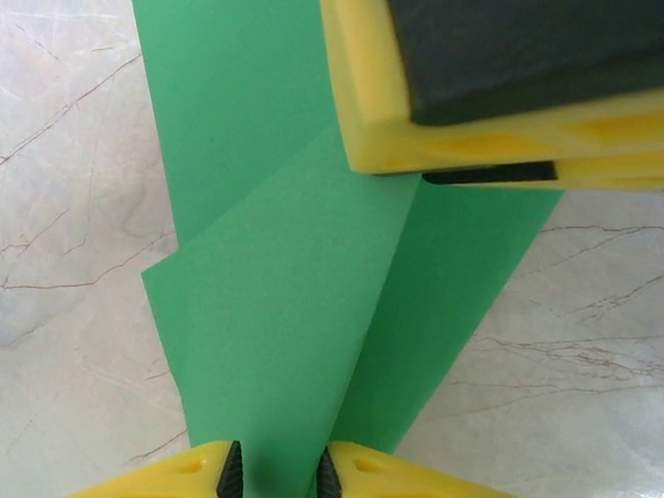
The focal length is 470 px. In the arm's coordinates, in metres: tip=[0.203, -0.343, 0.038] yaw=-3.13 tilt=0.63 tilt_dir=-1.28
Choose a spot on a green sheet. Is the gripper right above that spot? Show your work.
Green sheet: pixel (314, 307)
Where the gripper would land: (284, 458)
Offset right in the picture ≈ 0.008 m
Offset up in the picture ≈ 0.031 m
Picture right, in the arm's axes = (cos(yaw), sin(yaw)) = (cos(-3.13), sin(-3.13)) = (-1.000, -0.012)
Picture up, in the arm's axes = (-sin(yaw), cos(yaw)) = (0.012, -1.000)
Move = offset right × picture right + offset up × picture up = 0.008 × (-1.000, -0.012) + 0.031 × (0.012, -1.000) = (-0.008, -0.031) m
New position = tip + move = (0.203, -0.343) + (-0.008, -0.031) = (0.195, -0.374) m
Length of the move = √((-0.008)² + (-0.031)²) = 0.032 m
Lined up (within 0.02 m)? 0.032 ≥ 0.02, so no
